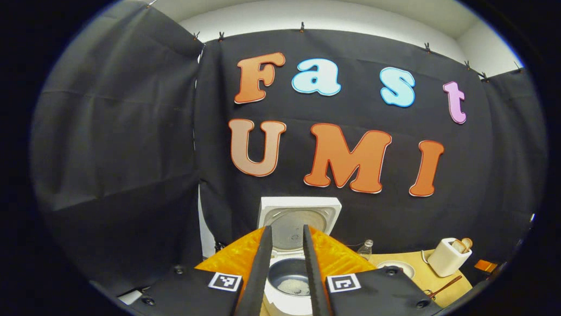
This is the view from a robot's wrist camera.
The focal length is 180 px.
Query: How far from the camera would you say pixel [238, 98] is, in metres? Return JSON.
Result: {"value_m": 0.860}
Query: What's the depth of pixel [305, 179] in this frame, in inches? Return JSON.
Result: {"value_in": 30.5}
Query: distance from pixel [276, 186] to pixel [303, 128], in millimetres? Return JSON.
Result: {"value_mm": 341}
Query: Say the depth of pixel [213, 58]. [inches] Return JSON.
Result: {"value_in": 35.6}
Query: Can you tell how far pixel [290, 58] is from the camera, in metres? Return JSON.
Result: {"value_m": 0.757}
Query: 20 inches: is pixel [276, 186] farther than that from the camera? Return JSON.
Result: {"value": true}
